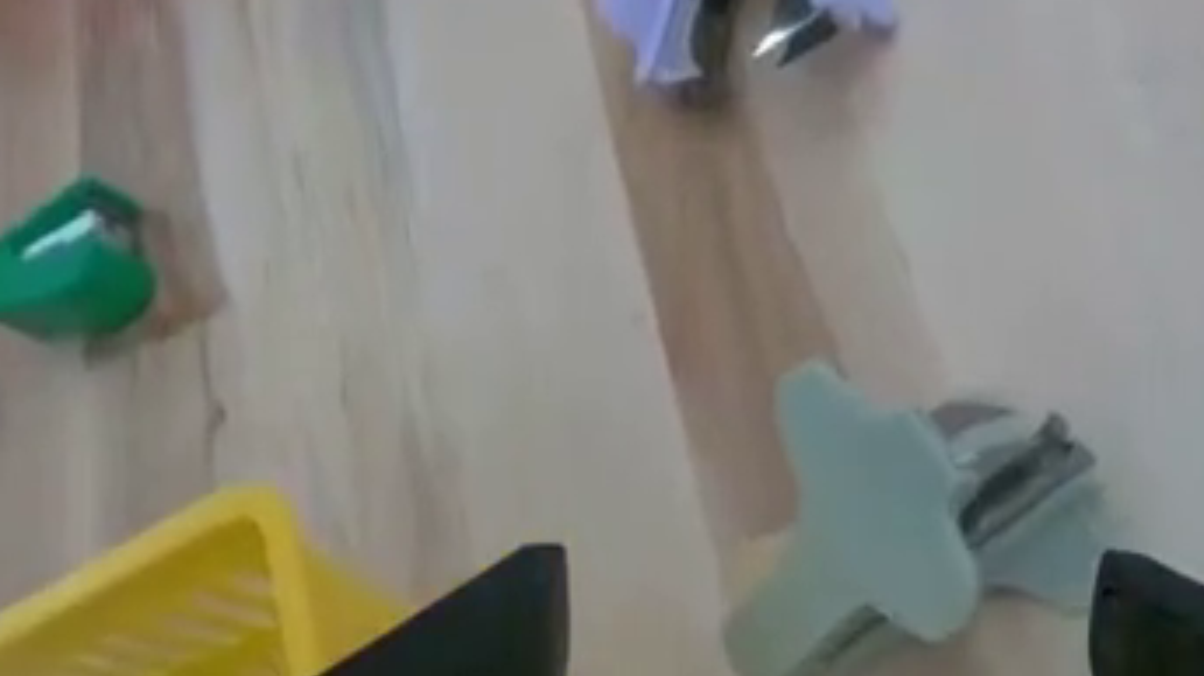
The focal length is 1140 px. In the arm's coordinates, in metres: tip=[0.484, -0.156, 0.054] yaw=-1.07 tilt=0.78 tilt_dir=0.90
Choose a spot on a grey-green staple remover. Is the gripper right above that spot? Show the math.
Grey-green staple remover: at (908, 527)
Where the gripper would land: (889, 627)
Error right in the image ≈ 0.004 m
Error up in the image ≈ 0.011 m
Image right, in the arm's axes = (cos(yaw), sin(yaw)) = (cos(-1.07), sin(-1.07)) = (0.480, -0.877)
Image up, in the arm's axes = (-sin(yaw), cos(yaw)) = (0.877, 0.480)
Move = error right × image right + error up × image up = 0.004 × (0.480, -0.877) + 0.011 × (0.877, 0.480) = (0.012, 0.002) m
Target = tip + move = (0.484, -0.156) + (0.012, 0.002) = (0.496, -0.154) m
Length of the move = √(0.012² + 0.002²) = 0.012 m
Lined up (within 0.02 m)? 0.012 < 0.02, so yes
